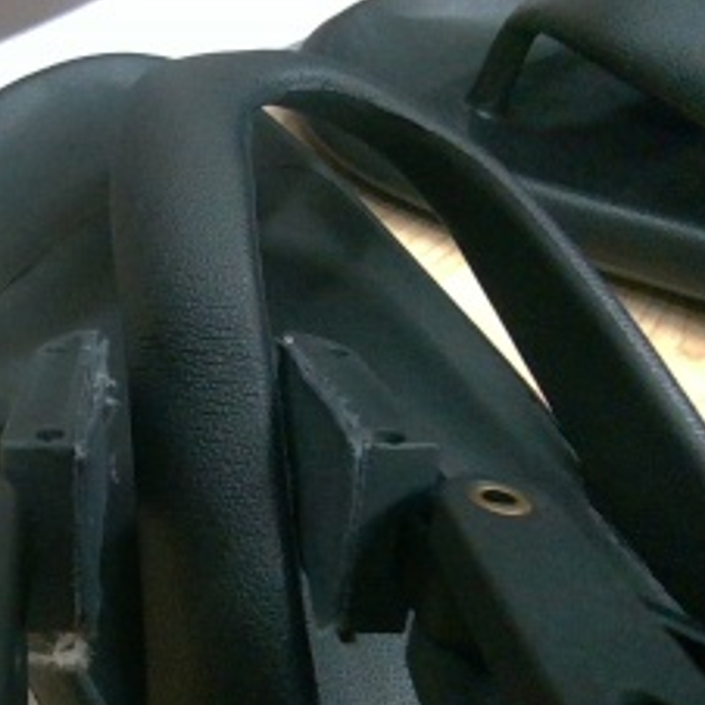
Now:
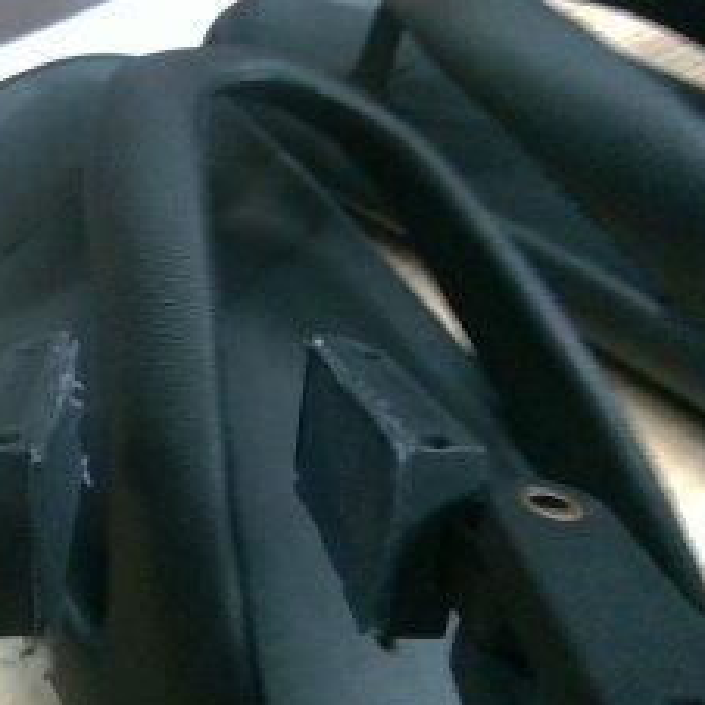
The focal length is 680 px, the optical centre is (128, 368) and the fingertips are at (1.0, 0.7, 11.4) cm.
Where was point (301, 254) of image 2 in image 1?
[343, 276]
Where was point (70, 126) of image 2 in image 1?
[87, 136]
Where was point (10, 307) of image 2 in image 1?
[22, 338]
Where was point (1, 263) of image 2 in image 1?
[11, 290]
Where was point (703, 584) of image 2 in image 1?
out of view
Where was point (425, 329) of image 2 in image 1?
[479, 356]
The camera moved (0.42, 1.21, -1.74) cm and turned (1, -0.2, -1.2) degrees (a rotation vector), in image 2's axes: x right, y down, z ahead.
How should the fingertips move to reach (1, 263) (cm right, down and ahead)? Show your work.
In image 1: (11, 290)
Lens distortion: small
Without the rotation = (11, 290) rotated by (-1, 0.2, 1.2) degrees = (15, 300)
Parallax in y = 300 - 263 = 37 px
Pixels from centre = 300 - 368 = -68 px
Depth = (focal length * move down - pixels from centre * move ahead) / parallax = (680 * 1.21 - (-68) * (-1.74)) / 37 = (822.8 - 118.32) / 37 = 704.48 / 37 = 19.0 cm
Right of the camera = (x - centre x) * depth / focal length = (1 - 128) * 19.0 / 680 = -3.5 cm
Down from the camera = (y - centre y) * depth / focal length = (263 - 368) * 19.0 / 680 = -2.9 cm
Offset = (right, down, depth) - fingertips = (-3.5, -2.9, 19.0) - (1.0, 0.7, 11.4) = (-4.5, -3.6, 7.6) cm
Is that point where the fingertips would close? no
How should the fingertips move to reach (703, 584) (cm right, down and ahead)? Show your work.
In image 1: out of view, so can't triangulate
Depth ≈ 12.1 cm
Right of the camera ≈ 10.4 cm
Down from the camera ≈ 3.9 cm
Offset = (right, down, depth) - fingertips = (10.4, 3.9, 12.1) - (1.0, 0.7, 11.4) = (9.4, 3.2, 0.7) cm
Is that point where the fingertips would close? no
